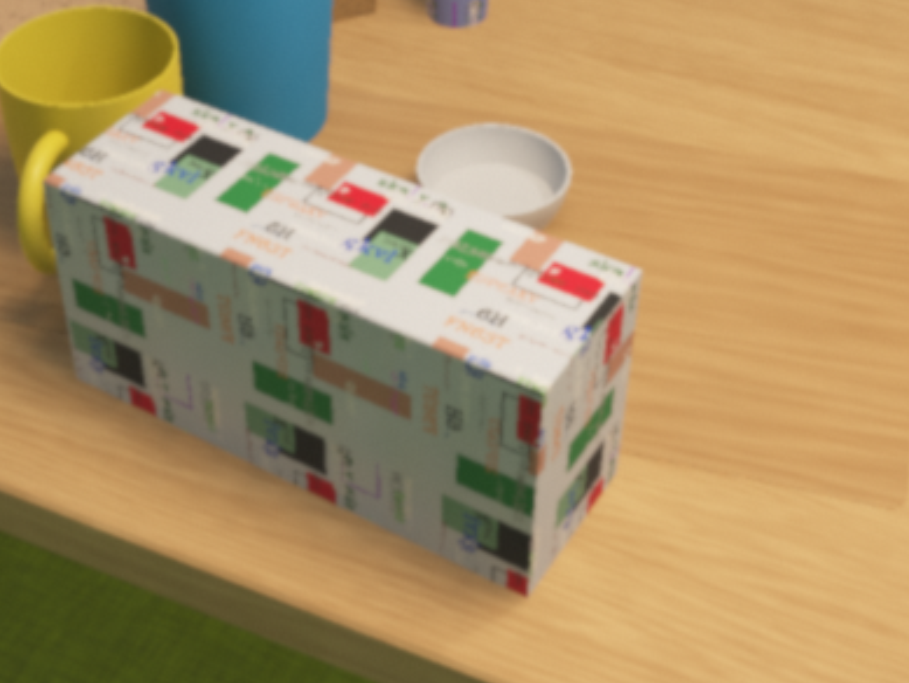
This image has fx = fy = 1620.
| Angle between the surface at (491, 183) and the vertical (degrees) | 90 |
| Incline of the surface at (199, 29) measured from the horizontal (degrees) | 87 |
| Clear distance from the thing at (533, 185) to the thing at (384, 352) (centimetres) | 8.5 |
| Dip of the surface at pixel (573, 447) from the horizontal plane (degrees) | 90 |
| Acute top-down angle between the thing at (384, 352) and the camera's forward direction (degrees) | 61 |
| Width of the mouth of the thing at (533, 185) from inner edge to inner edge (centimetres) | 6.6 |
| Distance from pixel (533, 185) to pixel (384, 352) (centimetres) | 23.1 |
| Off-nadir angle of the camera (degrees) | 47 |
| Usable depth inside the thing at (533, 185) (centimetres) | 1.8 |
